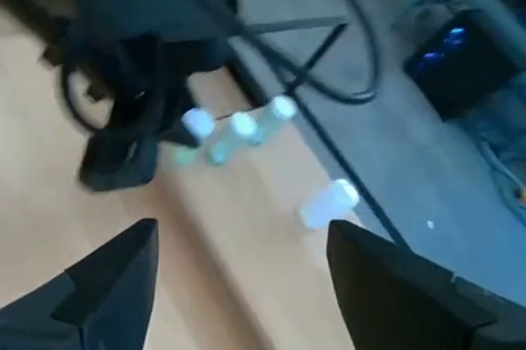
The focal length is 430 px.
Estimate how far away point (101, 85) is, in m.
0.285
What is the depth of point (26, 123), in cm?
42.4
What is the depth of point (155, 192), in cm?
44.9
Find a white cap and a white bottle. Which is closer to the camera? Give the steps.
White cap: pixel (197, 119), depth ≈ 35.9 cm
White bottle: pixel (335, 202), depth ≈ 42.0 cm
Compare the depths: 35.9 < 42.0
Closer: white cap
